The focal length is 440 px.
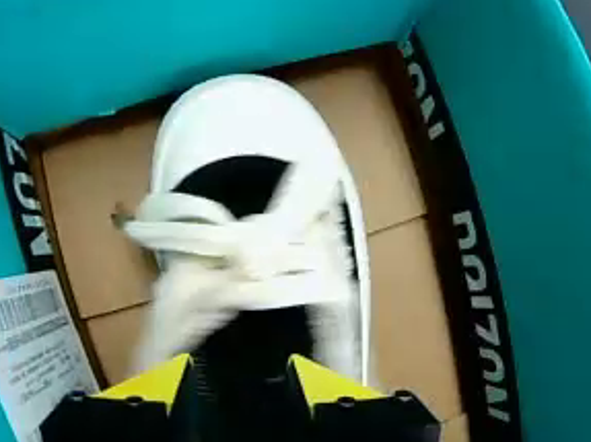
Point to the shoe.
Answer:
[250,134]

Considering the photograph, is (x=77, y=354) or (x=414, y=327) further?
(x=414, y=327)

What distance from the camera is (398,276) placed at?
0.805ft

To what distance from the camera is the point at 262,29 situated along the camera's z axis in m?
0.186

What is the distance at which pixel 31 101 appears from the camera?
0.169 metres

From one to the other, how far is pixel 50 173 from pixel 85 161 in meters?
0.024

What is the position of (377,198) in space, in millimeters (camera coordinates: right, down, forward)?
(47, -13, 247)

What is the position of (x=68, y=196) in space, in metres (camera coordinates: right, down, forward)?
(-0.129, -0.014, 0.226)

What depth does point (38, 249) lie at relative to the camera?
0.179m

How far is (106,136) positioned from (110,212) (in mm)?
46

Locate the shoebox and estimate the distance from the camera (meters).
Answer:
(550, 194), 0.153 meters

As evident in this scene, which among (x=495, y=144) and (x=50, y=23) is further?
(x=495, y=144)

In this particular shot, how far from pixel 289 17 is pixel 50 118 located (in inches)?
5.10

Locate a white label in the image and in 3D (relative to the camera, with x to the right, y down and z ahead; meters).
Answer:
(21, 336), at (-0.106, 0.047, 0.142)

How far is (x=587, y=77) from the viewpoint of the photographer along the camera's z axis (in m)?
0.115

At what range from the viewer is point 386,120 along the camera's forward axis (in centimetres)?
25.1

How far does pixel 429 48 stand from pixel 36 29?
19.0cm

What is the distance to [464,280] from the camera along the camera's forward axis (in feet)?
0.800

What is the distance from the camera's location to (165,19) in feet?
0.494

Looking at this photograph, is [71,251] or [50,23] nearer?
[50,23]
